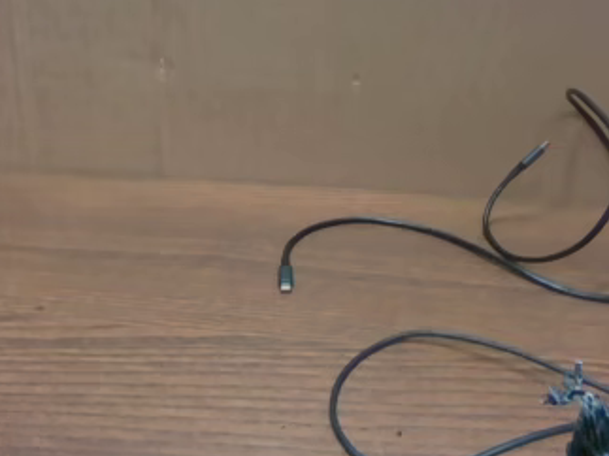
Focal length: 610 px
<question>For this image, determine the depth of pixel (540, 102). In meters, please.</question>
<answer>Its depth is about 0.579 meters.</answer>
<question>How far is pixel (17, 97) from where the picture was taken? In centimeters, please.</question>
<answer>That's 61.1 centimeters.</answer>
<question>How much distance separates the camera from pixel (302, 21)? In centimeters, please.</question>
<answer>I'd say 56.2 centimeters.</answer>
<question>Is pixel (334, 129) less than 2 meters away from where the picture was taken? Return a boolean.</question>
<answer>true</answer>
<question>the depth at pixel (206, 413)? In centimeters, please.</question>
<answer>It's roughly 34.3 centimeters from the lens.</answer>
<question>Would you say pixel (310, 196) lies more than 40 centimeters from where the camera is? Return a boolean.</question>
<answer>true</answer>
